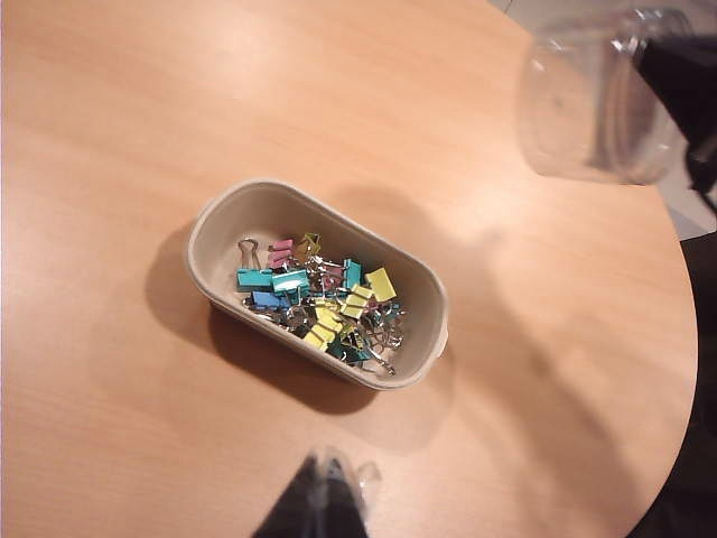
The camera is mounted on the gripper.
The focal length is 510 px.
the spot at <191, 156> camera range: 43.0 cm
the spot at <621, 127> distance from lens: 30.3 cm
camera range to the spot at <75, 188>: 37.9 cm
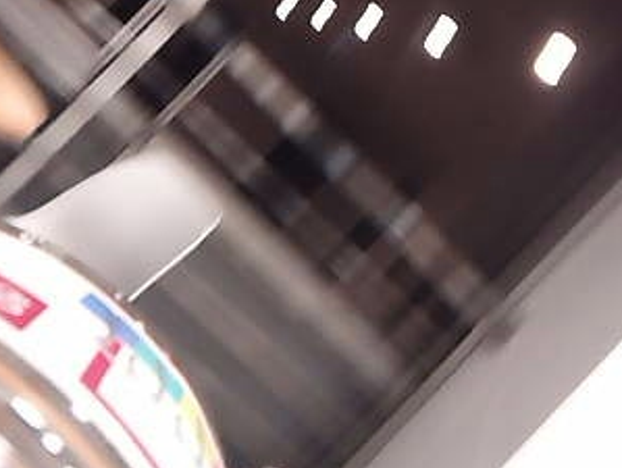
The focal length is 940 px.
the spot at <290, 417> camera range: 335.2 cm
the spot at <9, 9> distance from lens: 274.8 cm
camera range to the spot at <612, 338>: 282.8 cm
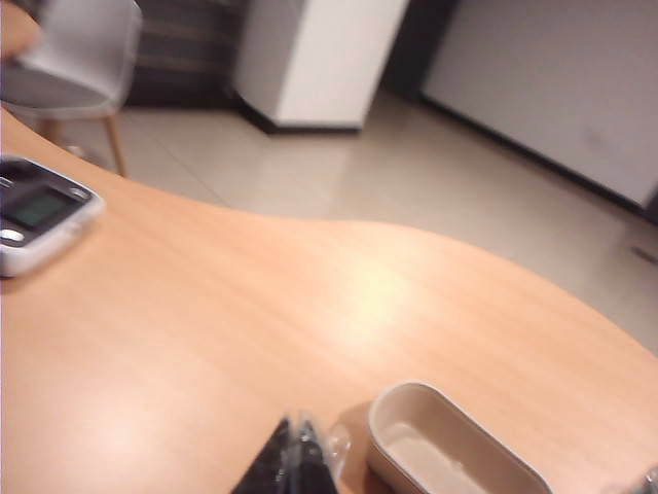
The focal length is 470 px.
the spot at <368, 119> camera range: 455.5 cm
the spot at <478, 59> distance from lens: 520.3 cm
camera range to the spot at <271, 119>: 332.8 cm
